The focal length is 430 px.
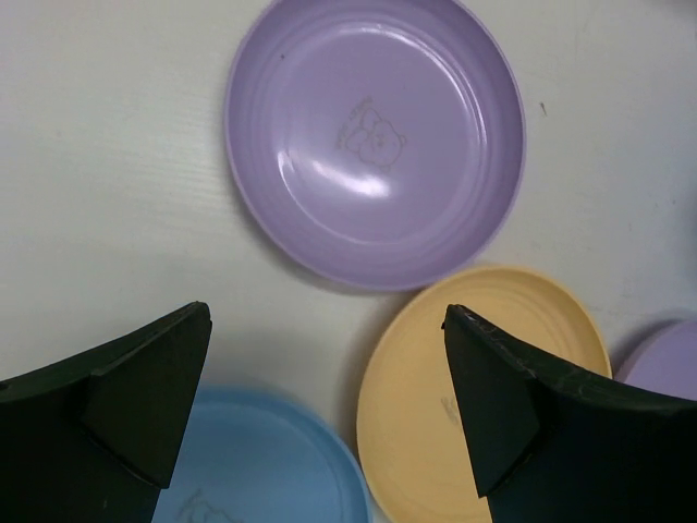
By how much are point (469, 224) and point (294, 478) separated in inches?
8.09

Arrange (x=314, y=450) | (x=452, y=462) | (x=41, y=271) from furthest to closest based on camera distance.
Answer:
1. (x=452, y=462)
2. (x=314, y=450)
3. (x=41, y=271)

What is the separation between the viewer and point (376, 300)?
29.1 cm

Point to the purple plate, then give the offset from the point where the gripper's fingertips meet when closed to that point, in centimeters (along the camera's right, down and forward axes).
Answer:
[376, 142], offset (3.0, -10.0, 13.9)

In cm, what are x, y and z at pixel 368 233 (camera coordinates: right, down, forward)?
(1.9, -2.2, 28.9)

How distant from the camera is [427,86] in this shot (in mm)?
297

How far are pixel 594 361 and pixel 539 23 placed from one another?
0.259m

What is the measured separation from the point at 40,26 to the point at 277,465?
0.961 ft

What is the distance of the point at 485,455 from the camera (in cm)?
10.7

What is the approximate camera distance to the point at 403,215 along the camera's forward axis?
0.295 metres

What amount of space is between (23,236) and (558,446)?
0.275 meters

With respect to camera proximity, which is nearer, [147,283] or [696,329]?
[147,283]

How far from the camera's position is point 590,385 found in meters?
0.077

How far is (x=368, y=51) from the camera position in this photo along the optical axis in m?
0.285

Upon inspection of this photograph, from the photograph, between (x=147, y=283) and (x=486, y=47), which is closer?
(x=147, y=283)

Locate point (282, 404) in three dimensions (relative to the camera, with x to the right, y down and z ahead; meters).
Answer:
(-0.035, 0.083, 0.256)

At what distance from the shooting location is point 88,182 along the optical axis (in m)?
0.245

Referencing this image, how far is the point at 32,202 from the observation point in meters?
0.237
